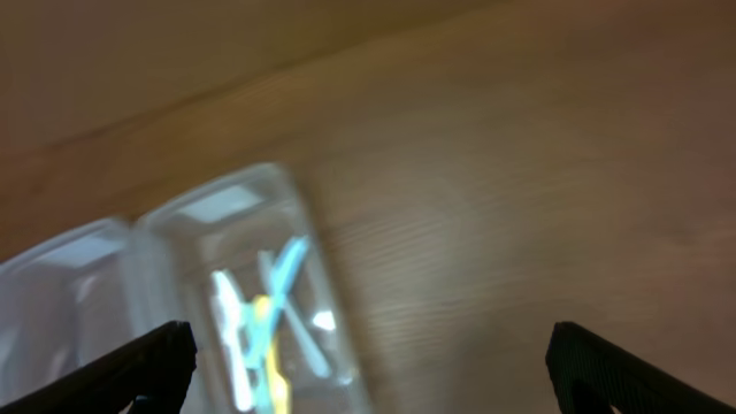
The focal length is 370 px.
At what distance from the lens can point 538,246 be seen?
437 mm

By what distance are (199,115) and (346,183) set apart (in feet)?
0.882

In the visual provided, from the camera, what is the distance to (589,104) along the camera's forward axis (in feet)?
1.521

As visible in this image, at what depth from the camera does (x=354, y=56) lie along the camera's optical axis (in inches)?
21.56

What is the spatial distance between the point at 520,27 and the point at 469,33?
0.067 metres

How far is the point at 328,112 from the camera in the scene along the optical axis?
0.535 metres

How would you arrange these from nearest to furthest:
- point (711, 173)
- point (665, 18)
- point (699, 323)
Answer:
point (699, 323)
point (711, 173)
point (665, 18)

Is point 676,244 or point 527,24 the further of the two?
point 527,24

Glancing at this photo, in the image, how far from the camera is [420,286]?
45.3cm

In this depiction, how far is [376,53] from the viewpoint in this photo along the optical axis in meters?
0.542

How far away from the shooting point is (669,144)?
434 millimetres

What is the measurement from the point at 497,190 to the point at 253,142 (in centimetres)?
34.7

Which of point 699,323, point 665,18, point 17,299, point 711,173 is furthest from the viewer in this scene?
point 17,299

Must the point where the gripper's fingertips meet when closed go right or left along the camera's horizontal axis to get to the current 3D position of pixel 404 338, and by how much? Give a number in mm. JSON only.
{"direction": "right", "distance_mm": 47}

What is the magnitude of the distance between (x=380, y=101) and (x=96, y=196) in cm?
46.7

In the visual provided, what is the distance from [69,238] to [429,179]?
45.7 cm

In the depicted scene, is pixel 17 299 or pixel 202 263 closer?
pixel 202 263

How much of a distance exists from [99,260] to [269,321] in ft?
0.918

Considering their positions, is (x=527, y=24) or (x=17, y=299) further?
(x=17, y=299)

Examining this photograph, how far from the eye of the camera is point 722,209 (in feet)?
1.337

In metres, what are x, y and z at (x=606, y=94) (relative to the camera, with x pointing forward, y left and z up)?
(0.462, -0.302, 0.138)

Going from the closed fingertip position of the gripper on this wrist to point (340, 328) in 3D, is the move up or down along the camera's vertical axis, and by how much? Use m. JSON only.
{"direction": "down", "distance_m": 0.116}

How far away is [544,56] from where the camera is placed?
490 mm

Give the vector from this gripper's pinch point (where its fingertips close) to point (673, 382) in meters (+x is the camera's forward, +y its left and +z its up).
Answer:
(-0.032, -0.053, 0.005)

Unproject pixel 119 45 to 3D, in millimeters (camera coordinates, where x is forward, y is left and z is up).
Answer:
(467, 310, 202)

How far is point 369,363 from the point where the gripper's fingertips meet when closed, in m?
0.381

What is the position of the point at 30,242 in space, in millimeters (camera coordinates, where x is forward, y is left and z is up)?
(586, 530, -58)
